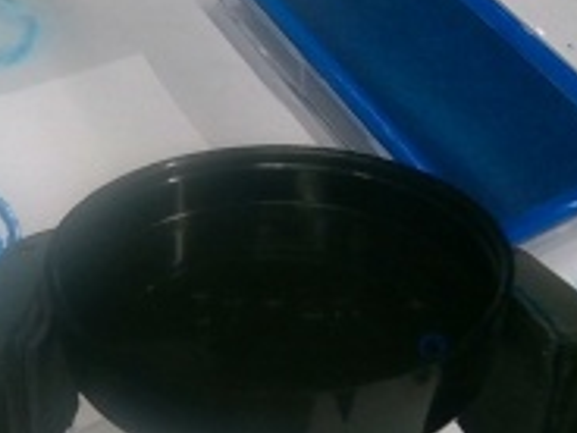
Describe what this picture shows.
A round, hollow black object, like a cap or cup, is held between two dark gripper fingers above a white surface with blue ink marks and a blue rectangular pad.
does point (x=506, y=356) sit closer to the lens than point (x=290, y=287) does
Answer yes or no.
yes
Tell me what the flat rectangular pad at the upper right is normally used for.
It looks like an ink pad, which is normally used to put ink on rubber stamps.
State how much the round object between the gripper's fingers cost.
Can't tell from the photo.
